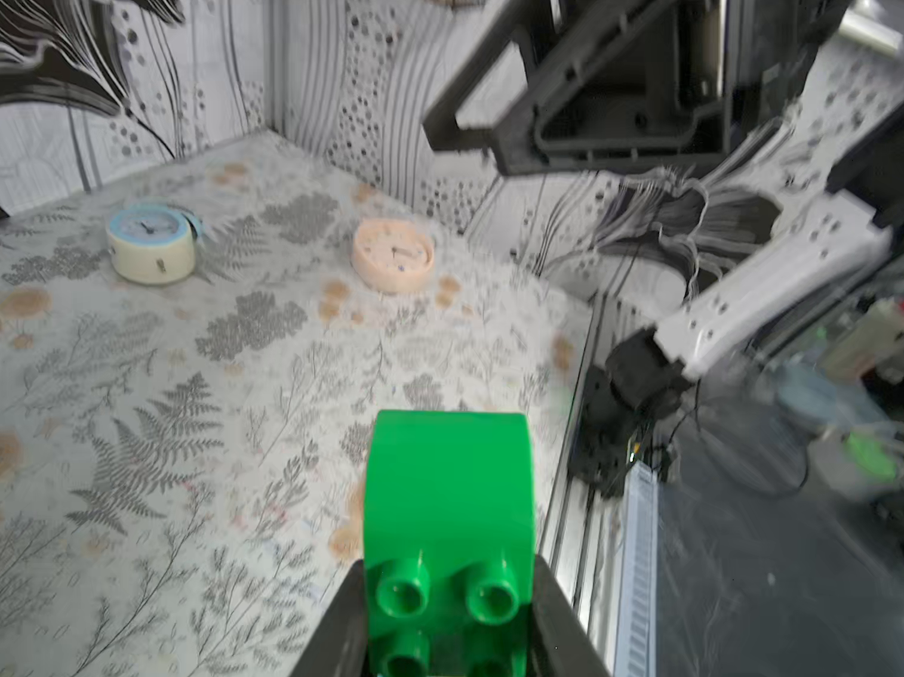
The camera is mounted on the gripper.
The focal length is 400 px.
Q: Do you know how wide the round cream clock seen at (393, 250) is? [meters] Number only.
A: 0.131
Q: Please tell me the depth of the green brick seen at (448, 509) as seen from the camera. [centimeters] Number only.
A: 7.3
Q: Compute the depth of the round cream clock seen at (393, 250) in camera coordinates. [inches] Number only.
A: 25.1
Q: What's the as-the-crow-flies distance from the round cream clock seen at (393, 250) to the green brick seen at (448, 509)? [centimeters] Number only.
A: 59.3
